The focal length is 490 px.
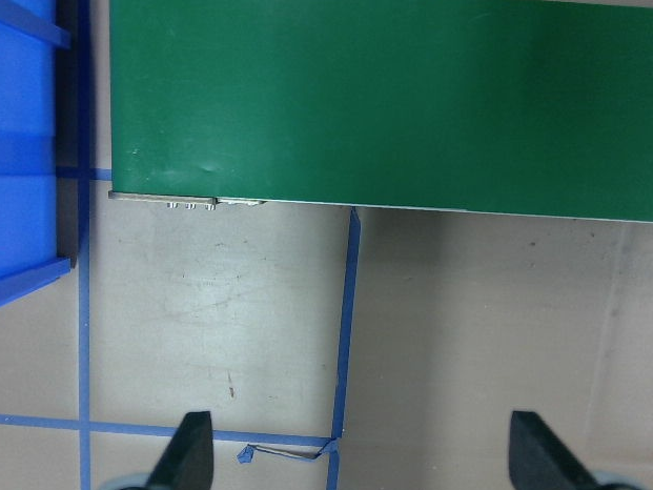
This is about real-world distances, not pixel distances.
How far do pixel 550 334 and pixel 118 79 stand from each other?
0.42 m

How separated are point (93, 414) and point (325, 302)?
247 millimetres

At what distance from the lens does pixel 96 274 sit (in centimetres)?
44.1

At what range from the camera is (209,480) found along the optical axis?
143mm

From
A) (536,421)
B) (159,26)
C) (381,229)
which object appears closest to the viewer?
(536,421)

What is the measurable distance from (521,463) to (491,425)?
14.27 inches

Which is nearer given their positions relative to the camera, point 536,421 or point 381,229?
point 536,421

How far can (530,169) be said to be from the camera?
0.36 m

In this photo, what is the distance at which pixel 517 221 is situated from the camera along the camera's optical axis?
17.09 inches

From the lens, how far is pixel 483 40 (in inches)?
13.58

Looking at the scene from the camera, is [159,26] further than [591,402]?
No

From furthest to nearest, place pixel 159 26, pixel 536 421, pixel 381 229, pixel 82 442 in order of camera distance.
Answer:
pixel 82 442 > pixel 381 229 > pixel 159 26 > pixel 536 421

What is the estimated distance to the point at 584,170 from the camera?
36.0 centimetres

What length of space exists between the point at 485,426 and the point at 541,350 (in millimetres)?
90

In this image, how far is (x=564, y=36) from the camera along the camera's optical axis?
0.34m

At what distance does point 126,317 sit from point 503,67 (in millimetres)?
378

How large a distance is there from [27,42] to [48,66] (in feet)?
0.11

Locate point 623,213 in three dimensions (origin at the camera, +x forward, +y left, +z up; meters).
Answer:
(0.364, -0.222, 0.023)

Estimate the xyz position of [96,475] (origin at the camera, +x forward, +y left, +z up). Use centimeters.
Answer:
(47.3, 22.4, -22.5)

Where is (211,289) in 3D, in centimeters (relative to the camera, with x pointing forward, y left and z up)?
(44.4, 10.4, -4.1)

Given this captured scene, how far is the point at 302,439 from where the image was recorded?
467mm

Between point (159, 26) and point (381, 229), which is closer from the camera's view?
point (159, 26)

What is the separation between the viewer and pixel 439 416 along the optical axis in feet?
1.52
